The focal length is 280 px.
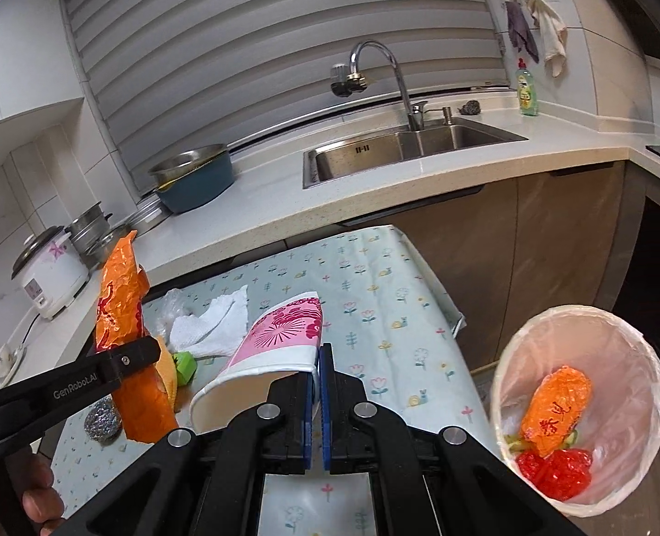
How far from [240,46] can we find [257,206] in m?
0.696

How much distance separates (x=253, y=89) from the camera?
2.835ft

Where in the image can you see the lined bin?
[638,371]

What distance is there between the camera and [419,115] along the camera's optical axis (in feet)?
2.703

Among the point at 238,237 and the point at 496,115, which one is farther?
the point at 496,115

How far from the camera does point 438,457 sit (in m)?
0.061

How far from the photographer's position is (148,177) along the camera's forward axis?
3.250 ft

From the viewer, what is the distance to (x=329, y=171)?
0.930 metres

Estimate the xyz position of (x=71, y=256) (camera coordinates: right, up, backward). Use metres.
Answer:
(-0.794, 0.052, -0.615)

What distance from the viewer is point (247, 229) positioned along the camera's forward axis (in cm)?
50.6

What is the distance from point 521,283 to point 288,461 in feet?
2.633

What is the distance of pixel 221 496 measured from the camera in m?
0.043

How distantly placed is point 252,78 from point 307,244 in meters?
0.745

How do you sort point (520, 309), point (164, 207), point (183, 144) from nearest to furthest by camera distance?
point (520, 309) < point (164, 207) < point (183, 144)

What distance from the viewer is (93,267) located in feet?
2.610

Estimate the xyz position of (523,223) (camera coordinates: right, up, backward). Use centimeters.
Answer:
(45.3, 10.9, -55.5)

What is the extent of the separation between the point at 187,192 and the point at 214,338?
0.553 metres

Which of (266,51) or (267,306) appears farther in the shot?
(266,51)
